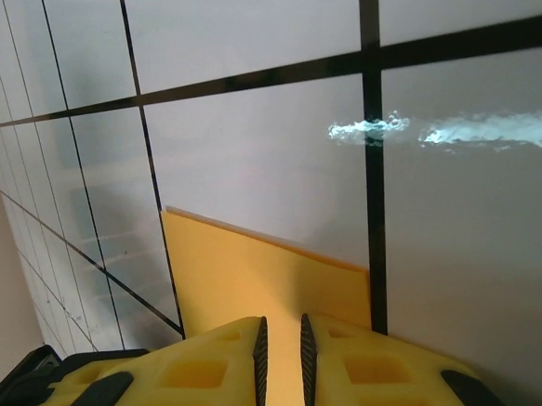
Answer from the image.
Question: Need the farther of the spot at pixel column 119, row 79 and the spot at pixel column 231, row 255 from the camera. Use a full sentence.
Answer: Measured from the camera, the farther of the spot at pixel column 119, row 79 and the spot at pixel column 231, row 255 is the spot at pixel column 119, row 79.

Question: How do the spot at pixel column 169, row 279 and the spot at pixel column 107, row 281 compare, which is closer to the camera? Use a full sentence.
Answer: In this photo, of the spot at pixel column 169, row 279 and the spot at pixel column 107, row 281, the one closer to the camera is the spot at pixel column 169, row 279.

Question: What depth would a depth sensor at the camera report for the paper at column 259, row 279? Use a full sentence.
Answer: The distance between the lens and the paper at column 259, row 279 is 10.7 cm.

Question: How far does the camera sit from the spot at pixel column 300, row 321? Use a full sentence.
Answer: Seen from the camera, the spot at pixel column 300, row 321 lies at a depth of 9.7 cm.

